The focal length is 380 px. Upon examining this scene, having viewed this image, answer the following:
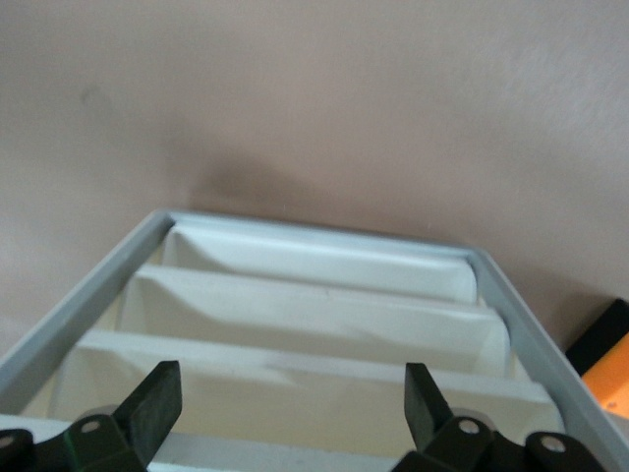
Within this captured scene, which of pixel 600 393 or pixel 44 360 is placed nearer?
pixel 44 360

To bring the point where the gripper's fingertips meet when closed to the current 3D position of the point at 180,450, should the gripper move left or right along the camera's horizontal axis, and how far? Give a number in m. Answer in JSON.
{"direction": "left", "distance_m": 0.042}

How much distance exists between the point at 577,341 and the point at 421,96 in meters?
0.284

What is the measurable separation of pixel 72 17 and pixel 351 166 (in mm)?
232

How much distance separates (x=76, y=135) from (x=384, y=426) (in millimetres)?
323

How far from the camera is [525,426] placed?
20.2cm

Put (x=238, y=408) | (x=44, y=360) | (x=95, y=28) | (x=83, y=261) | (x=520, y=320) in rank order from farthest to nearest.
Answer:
(x=83, y=261) → (x=95, y=28) → (x=520, y=320) → (x=238, y=408) → (x=44, y=360)

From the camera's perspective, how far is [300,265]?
12.82 inches

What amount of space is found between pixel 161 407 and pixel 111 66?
267 millimetres

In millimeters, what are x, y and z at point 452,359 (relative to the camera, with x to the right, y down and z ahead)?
(96, 85, 269)

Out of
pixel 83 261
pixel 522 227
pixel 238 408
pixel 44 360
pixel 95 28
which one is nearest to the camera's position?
pixel 44 360

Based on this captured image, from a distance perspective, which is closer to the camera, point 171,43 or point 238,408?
point 238,408

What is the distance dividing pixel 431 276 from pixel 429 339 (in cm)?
7.1

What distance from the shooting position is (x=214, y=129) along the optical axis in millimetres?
303

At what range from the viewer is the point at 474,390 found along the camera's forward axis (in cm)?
20.0

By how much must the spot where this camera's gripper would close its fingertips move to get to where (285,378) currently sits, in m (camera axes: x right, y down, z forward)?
(-0.006, 0.010, 0.034)

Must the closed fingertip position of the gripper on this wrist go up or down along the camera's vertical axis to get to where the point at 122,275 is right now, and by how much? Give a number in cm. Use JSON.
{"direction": "up", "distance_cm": 3.9}

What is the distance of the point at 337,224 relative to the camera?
1.094 ft

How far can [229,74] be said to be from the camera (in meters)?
0.283

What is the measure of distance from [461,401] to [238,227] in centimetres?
21.0

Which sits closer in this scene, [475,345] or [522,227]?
[475,345]

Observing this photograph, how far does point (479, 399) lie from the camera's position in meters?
0.200

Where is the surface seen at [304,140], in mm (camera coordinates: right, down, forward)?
(-11, -79, 302)

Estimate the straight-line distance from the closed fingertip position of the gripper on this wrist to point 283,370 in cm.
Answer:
3.4

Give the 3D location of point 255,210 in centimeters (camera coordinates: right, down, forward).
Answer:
(-5.5, -2.6, 33.3)

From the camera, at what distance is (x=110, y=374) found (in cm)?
19.8

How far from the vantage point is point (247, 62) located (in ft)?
0.914
